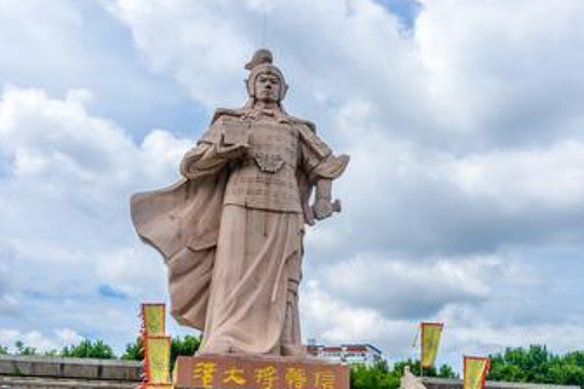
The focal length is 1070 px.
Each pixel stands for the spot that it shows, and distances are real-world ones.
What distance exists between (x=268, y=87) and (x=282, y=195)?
3336 millimetres

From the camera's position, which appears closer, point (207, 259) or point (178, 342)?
point (207, 259)

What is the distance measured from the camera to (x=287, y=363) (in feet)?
95.9

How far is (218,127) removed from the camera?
30.9 meters

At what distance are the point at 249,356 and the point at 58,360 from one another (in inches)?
211

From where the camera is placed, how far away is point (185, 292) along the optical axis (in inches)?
1241

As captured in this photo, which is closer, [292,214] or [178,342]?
[292,214]

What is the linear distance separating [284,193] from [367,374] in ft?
99.5

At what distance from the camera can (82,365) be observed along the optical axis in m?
30.1

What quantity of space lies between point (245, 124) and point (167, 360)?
7.88m

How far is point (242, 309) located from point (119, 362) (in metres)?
3.74

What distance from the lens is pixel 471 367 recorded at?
91.8 feet

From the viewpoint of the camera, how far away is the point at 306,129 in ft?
104

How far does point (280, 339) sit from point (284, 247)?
2.62 meters

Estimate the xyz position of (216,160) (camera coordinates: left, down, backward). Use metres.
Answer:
(2.12, -0.95, -30.67)

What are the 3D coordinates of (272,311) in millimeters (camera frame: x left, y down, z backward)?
(563, 3321, -30432)

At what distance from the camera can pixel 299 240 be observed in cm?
3128

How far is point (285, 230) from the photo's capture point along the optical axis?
30.8m

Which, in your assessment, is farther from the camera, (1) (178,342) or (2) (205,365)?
(1) (178,342)

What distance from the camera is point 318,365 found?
2947 cm

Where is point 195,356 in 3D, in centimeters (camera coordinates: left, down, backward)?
(257, 434, -2879)
